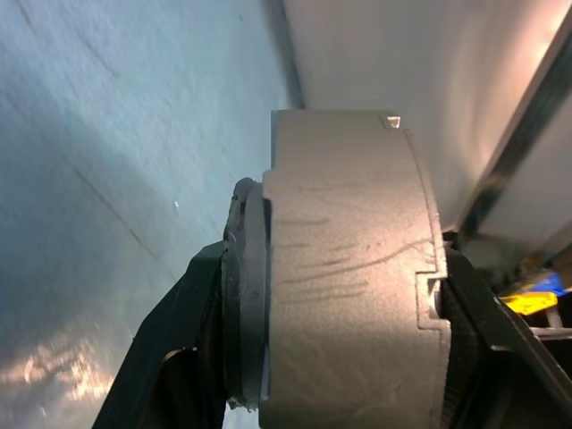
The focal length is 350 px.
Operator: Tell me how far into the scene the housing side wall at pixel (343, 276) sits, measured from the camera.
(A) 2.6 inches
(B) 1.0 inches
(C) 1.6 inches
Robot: (A)
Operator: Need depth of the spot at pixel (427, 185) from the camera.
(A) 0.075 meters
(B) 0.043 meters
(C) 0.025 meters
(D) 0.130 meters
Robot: (A)
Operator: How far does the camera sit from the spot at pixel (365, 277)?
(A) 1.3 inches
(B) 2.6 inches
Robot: (B)
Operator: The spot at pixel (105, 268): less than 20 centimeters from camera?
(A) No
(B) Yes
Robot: (B)
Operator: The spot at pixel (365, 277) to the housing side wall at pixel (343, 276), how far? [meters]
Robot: 0.004 meters
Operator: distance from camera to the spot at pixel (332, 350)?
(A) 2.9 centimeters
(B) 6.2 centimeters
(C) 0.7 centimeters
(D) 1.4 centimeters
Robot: (B)
